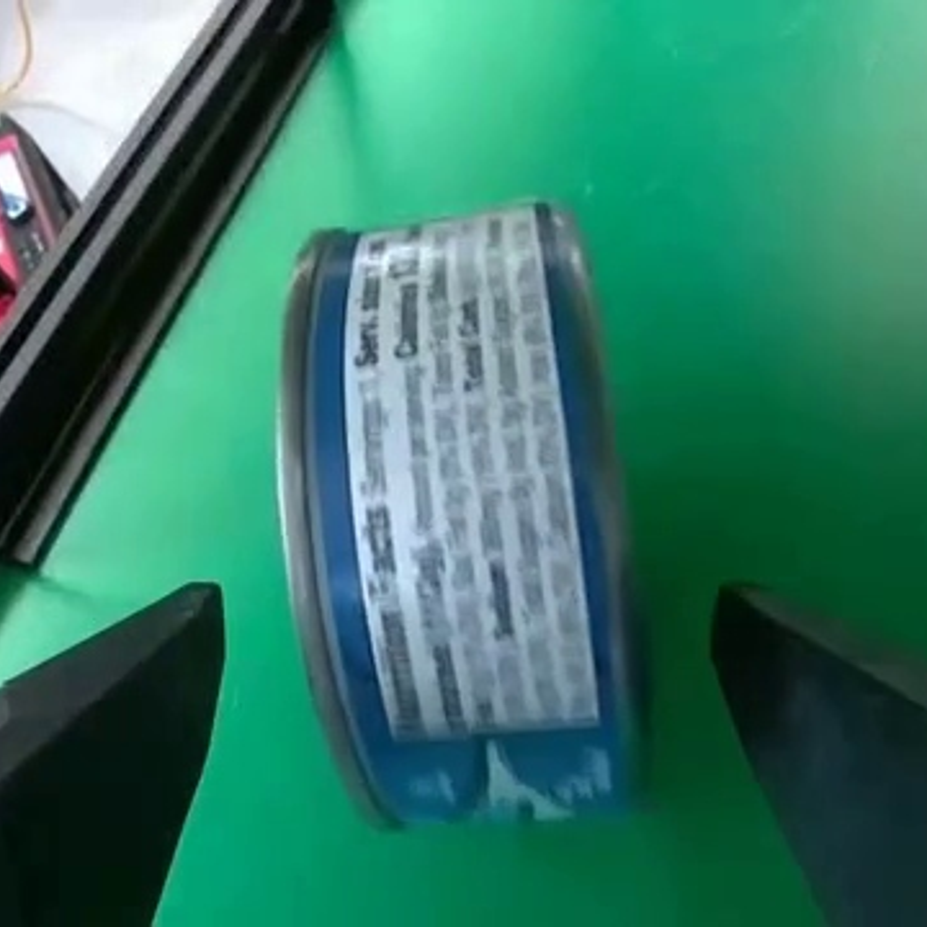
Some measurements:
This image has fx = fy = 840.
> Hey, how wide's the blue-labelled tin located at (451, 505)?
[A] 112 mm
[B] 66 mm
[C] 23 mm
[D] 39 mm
D
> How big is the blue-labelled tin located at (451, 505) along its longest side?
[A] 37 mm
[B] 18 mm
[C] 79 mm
C
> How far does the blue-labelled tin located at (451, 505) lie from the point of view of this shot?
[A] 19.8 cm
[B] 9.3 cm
B
